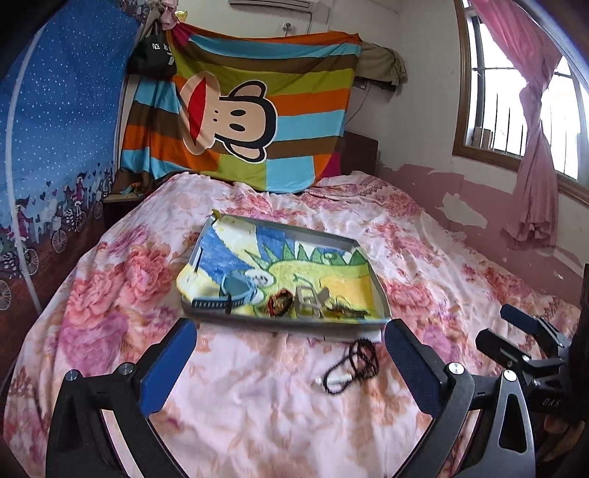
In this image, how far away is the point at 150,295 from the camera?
0.322m

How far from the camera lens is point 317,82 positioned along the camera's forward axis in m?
1.330

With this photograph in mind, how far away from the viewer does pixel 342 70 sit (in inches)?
51.58

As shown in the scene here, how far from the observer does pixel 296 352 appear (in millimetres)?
303

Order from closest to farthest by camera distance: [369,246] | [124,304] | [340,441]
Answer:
[340,441] < [124,304] < [369,246]

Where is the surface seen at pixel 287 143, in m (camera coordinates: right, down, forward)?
(-0.023, -0.738, 1.356)

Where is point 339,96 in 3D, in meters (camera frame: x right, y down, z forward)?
(0.363, -1.195, 1.350)

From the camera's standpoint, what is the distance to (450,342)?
335mm

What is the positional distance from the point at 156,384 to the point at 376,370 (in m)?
0.331

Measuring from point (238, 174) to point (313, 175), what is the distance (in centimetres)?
45.1

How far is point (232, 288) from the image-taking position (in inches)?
13.06

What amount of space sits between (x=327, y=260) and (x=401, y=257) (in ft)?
1.078

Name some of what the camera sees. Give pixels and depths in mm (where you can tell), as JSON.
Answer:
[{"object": "crayon dinosaur drawing", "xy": [331, 279], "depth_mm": 459}, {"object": "pink floral bedspread", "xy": [122, 294], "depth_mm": 288}, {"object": "dark strap", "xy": [232, 291]}, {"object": "dark clip", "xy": [346, 311], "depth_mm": 375}]

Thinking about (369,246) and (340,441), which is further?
(369,246)

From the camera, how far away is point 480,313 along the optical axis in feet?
1.376

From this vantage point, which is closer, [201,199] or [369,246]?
[201,199]

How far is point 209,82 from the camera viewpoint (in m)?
1.138

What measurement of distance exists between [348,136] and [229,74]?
1079mm
